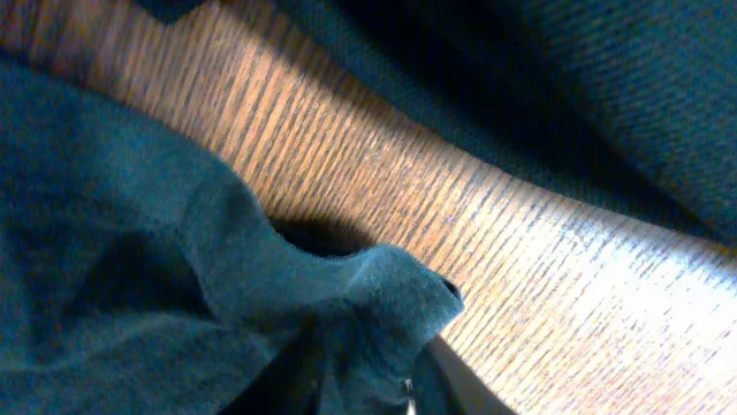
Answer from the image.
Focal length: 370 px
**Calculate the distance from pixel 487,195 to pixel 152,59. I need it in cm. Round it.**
approx 8 cm

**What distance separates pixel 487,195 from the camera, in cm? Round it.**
It's about 8 cm away.

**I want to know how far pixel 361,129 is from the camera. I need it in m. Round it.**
The depth is 0.08 m.

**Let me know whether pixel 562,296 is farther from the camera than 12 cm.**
no

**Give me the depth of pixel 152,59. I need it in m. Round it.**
It's about 0.08 m away.

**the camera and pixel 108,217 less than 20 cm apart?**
yes

